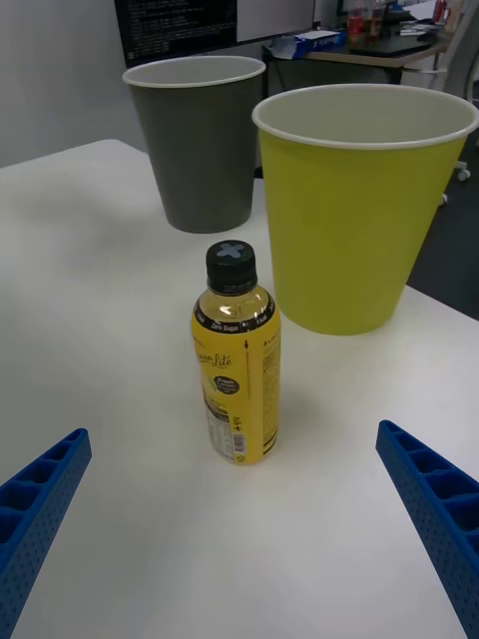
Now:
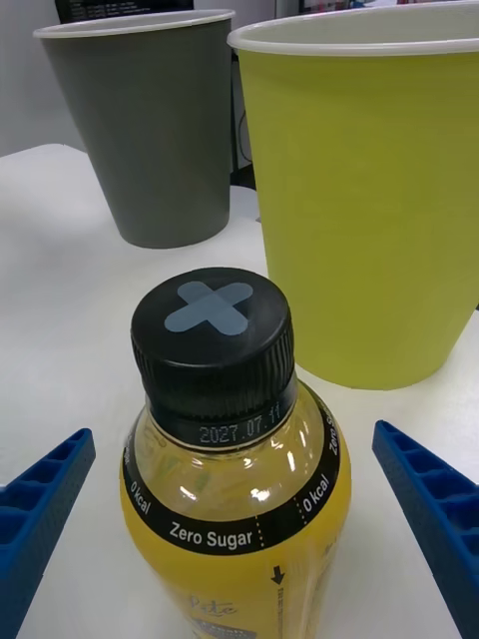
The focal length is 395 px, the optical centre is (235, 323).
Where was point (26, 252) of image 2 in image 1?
[97, 230]
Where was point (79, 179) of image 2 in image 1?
[134, 174]
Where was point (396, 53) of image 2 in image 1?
[329, 143]
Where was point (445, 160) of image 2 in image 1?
[360, 193]
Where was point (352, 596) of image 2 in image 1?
[300, 434]
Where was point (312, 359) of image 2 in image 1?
[297, 312]
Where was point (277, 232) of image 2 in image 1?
[276, 226]
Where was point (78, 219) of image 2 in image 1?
[135, 207]
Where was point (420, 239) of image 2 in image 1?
[353, 235]
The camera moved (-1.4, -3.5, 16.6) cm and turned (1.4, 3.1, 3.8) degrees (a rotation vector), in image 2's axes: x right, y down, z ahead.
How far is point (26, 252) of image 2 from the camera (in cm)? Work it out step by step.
Match in image 1: (97, 230)
Lens distortion: small
With the camera's turn undone = (97, 230) rotated by (-1.4, -3.1, -3.8) degrees = (68, 248)
Disparity in x = 68 - 26 = 42 px
Pixels from centre = 68 - 235 = -167 px
Depth = (focal length · move right - pixels from centre · move ahead) / disparity = (395 · (-1.4) - (-167) · 16.6) / 42 = (-553 - (-2772.2)) / 42 = 2219.2 / 42 = 52.8 cm
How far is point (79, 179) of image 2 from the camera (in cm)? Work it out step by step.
Match in image 1: (134, 174)
Lens distortion: small
With the camera's turn undone = (134, 174) rotated by (-1.4, -3.1, -3.8) degrees = (102, 190)
Disparity in x = 102 - 79 = 23 px
Pixels from centre = 102 - 235 = -133 px
Depth = (focal length · move right - pixels from centre · move ahead) / disparity = (395 · (-1.4) - (-133) · 16.6) / 23 = (-553 - (-2207.8)) / 23 = 1654.8 / 23 = 71.9 cm
